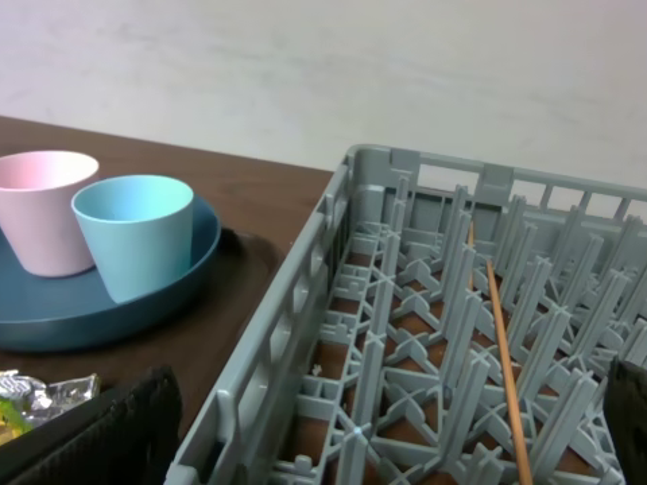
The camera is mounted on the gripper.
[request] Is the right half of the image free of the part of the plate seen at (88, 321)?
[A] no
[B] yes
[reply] [B]
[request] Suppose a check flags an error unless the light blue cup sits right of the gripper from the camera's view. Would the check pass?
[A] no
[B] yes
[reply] [A]
